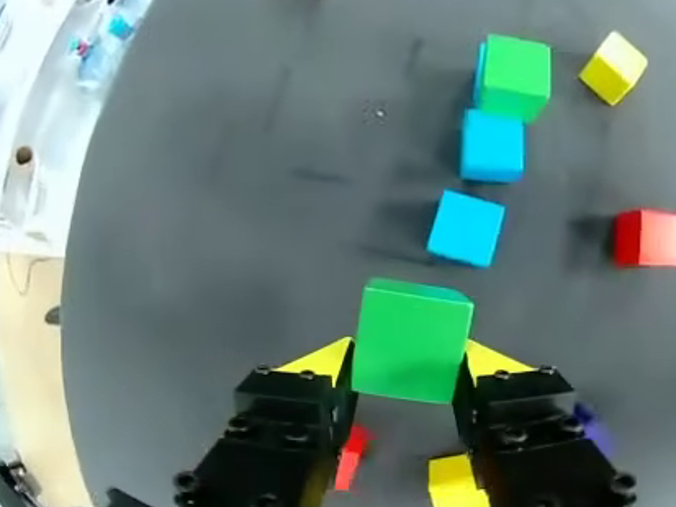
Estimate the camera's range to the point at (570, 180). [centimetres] 16.1 cm
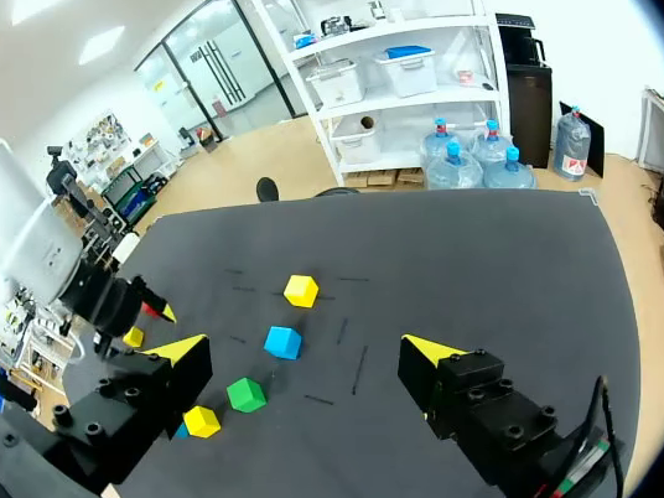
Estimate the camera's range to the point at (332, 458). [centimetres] 20.0 cm
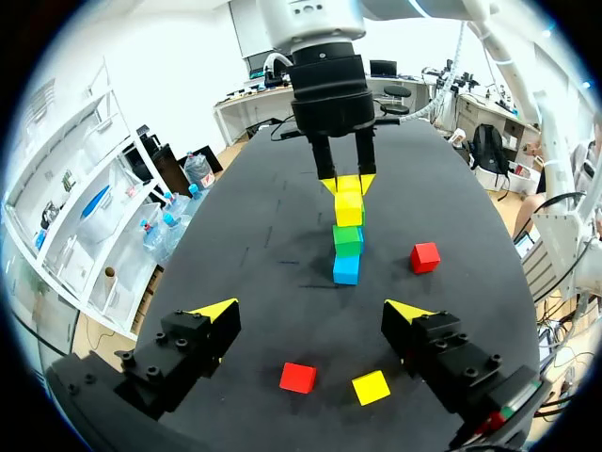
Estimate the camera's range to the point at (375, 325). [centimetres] 20.9 cm
